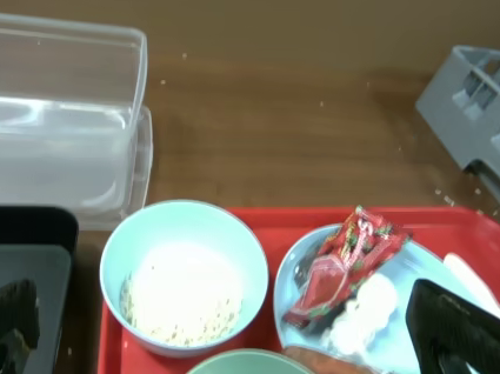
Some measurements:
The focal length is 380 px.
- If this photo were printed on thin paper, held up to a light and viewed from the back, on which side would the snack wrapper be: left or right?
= left
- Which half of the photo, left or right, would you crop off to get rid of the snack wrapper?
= right
